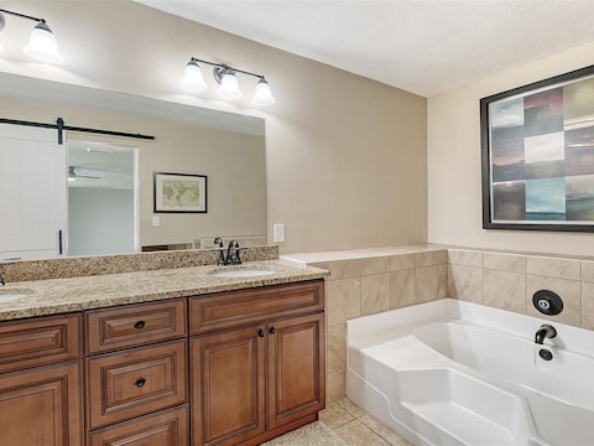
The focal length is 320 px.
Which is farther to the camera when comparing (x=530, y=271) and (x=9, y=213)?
(x=530, y=271)

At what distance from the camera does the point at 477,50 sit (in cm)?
233

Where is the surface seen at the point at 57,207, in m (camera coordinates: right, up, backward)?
(-1.21, 0.08, -1.60)

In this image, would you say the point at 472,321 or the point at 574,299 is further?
the point at 472,321

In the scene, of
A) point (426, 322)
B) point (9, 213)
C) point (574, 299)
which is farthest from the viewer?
point (426, 322)

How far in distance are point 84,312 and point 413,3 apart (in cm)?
221

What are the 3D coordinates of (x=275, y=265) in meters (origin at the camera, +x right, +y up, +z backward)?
(-0.14, -0.27, -2.04)

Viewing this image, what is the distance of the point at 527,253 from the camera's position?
244 centimetres

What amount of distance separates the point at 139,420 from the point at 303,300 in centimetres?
90

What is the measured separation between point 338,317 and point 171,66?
188 centimetres

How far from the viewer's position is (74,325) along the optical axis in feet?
3.82

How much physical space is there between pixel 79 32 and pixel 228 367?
6.06ft

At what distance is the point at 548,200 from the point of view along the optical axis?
2.39m

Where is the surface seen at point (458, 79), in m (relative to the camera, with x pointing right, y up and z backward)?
(1.38, 1.23, -2.81)

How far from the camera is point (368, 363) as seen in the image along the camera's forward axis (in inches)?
80.1

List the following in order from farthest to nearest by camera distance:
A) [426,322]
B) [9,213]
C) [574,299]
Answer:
[426,322]
[574,299]
[9,213]

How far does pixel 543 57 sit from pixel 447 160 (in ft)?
3.22

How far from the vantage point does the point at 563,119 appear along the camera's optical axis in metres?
2.30

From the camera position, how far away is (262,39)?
2.16 m

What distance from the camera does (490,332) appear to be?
234 centimetres

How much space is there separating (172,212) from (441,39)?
81.9 inches

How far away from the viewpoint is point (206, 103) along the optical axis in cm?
202

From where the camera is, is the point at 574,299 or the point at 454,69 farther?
the point at 454,69
